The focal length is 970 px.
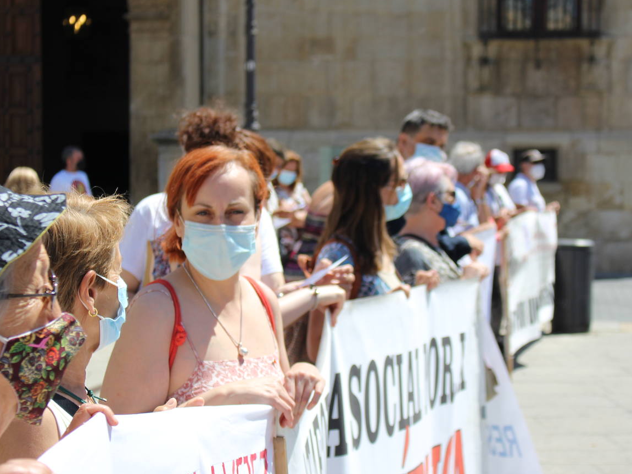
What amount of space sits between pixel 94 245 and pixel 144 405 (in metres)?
0.49

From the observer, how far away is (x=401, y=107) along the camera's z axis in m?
15.3

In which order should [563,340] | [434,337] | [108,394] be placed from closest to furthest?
[108,394]
[434,337]
[563,340]

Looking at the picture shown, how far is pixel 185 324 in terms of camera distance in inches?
110

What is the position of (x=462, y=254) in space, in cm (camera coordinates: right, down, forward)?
(82, 10, 547)

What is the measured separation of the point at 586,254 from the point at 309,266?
20.4ft

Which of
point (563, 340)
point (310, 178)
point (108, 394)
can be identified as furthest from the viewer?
point (310, 178)

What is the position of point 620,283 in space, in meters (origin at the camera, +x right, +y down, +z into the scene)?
(4.43, 0.68, 14.13)

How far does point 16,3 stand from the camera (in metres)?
15.9

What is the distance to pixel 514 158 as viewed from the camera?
1551 cm

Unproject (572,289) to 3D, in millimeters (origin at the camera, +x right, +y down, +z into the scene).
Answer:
(2664, 541, 10072)

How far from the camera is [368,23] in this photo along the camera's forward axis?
1524cm

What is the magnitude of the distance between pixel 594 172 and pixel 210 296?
43.6 ft

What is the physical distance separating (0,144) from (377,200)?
13.1 m

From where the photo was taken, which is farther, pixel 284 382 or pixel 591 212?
pixel 591 212

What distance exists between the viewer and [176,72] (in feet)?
49.9

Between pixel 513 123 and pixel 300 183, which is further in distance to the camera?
pixel 513 123

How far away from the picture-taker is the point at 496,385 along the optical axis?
475 cm

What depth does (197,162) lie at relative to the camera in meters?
2.99

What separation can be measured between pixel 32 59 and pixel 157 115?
100 inches

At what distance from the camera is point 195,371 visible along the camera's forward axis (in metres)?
2.73

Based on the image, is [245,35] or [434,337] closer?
[434,337]

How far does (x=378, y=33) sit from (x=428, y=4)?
0.91 meters
